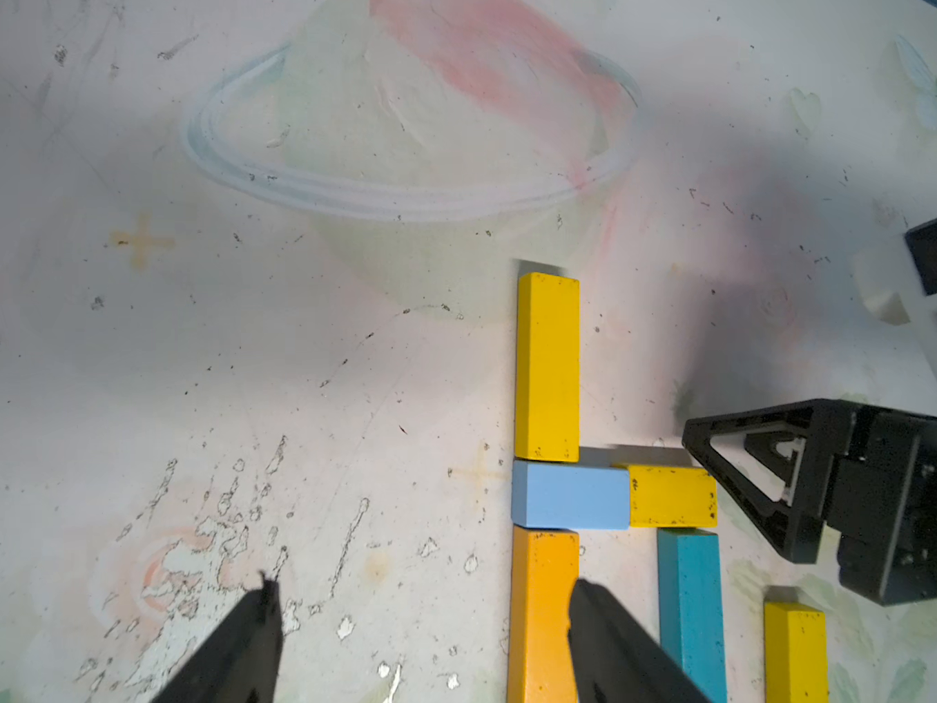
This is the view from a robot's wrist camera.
Measured from the fingertips, the wider yellow block located at (796, 624) is 11.4 inches away.
In the gripper's forward direction, the gap from the tips to the blue block located at (566, 495) measures 4.2 inches.
From the hand's current position, the blue block located at (566, 495) is to the right.
